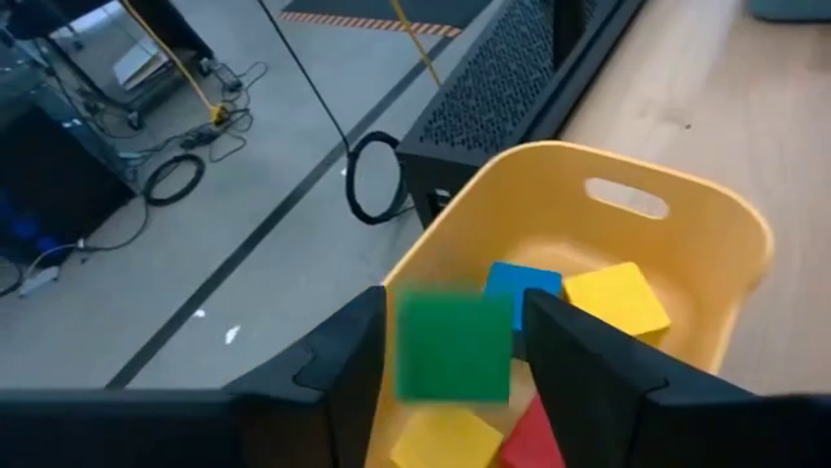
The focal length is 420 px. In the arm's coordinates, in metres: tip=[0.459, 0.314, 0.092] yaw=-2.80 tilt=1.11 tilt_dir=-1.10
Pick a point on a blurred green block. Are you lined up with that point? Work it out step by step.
Blurred green block: pixel (452, 345)
Going straight down, the gripper lands at: (488, 402)
Offset right in the image ≈ -0.001 m
Offset up in the image ≈ -0.014 m (as if seen from straight overhead; perspective puts the point's pixel above the landing spot)
Image right, in the arm's axes = (cos(yaw), sin(yaw)) = (cos(-2.80), sin(-2.80)) = (-0.942, -0.335)
Image up, in the arm's axes = (-sin(yaw), cos(yaw)) = (0.335, -0.942)
Move = offset right * image right + offset up * image up = -0.001 * (-0.942, -0.335) + (-0.014) * (0.335, -0.942) = (-0.004, 0.014) m
New position = tip + move = (0.459, 0.314) + (-0.004, 0.014) = (0.455, 0.328) m
Distance to move = sqrt((-0.004)^2 + 0.014^2) = 0.015 m
Lined up (within 0.02 m)? 0.015 < 0.02, so yes
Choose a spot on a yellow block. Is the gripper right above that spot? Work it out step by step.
Yellow block: pixel (618, 299)
Going straight down, the gripper lands at: (488, 402)
Offset right in the image ≈ 0.053 m
Offset up in the image ≈ 0.028 m
Image right, in the arm's axes = (cos(yaw), sin(yaw)) = (cos(-2.80), sin(-2.80)) = (-0.942, -0.335)
Image up, in the arm's axes = (-sin(yaw), cos(yaw)) = (0.335, -0.942)
Move = offset right * image right + offset up * image up = 0.053 * (-0.942, -0.335) + 0.028 * (0.335, -0.942) = (-0.041, -0.044) m
New position = tip + move = (0.459, 0.314) + (-0.041, -0.044) = (0.418, 0.270) m
Distance to move = sqrt((-0.041)^2 + (-0.044)^2) = 0.060 m
Lined up (within 0.02 m)? 0.060 >= 0.02, so no
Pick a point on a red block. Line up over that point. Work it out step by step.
Red block: pixel (533, 436)
Going straight down, the gripper lands at: (488, 402)
Offset right in the image ≈ 0.014 m
Offset up in the image ≈ -0.017 m
Image right, in the arm's axes = (cos(yaw), sin(yaw)) = (cos(-2.80), sin(-2.80)) = (-0.942, -0.335)
Image up, in the arm's axes = (-sin(yaw), cos(yaw)) = (0.335, -0.942)
Move = offset right * image right + offset up * image up = 0.014 * (-0.942, -0.335) + (-0.017) * (0.335, -0.942) = (-0.019, 0.011) m
New position = tip + move = (0.459, 0.314) + (-0.019, 0.011) = (0.440, 0.325) m
Distance to move = sqrt((-0.019)^2 + 0.011^2) = 0.022 m
Lined up already (within 0.02 m)? 0.022 >= 0.02, so no
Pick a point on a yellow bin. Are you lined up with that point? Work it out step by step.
Yellow bin: pixel (727, 247)
Going straight down, the gripper lands at: (488, 402)
Offset right in the image ≈ 0.090 m
Offset up in the image ≈ 0.036 m
Image right, in the arm's axes = (cos(yaw), sin(yaw)) = (cos(-2.80), sin(-2.80)) = (-0.942, -0.335)
Image up, in the arm's axes = (-sin(yaw), cos(yaw)) = (0.335, -0.942)
Move = offset right * image right + offset up * image up = 0.090 * (-0.942, -0.335) + 0.036 * (0.335, -0.942) = (-0.073, -0.064) m
New position = tip + move = (0.459, 0.314) + (-0.073, -0.064) = (0.386, 0.250) m
Distance to move = sqrt((-0.073)^2 + (-0.064)^2) = 0.097 m
Lined up (within 0.02 m)? 0.097 >= 0.02, so no
